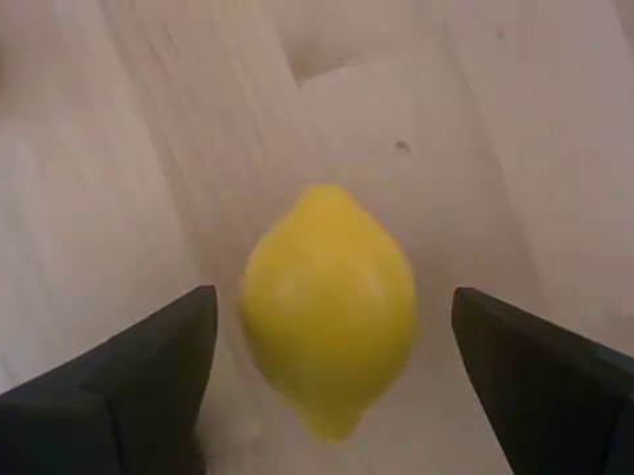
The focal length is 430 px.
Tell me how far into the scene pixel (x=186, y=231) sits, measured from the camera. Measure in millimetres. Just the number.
130
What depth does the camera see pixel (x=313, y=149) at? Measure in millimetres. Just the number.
128
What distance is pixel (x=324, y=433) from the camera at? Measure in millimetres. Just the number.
106
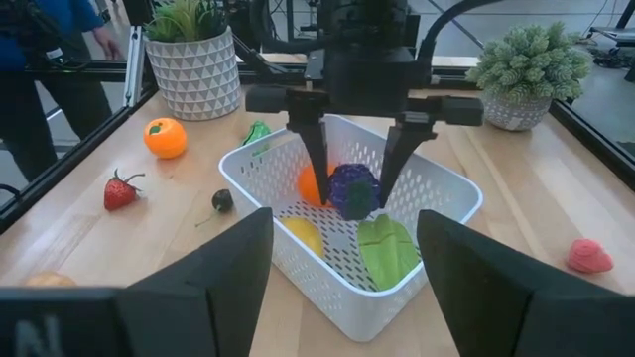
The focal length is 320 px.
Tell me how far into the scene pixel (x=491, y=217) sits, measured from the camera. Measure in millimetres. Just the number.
355
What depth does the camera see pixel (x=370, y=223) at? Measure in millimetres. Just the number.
299
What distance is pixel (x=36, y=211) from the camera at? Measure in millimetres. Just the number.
367
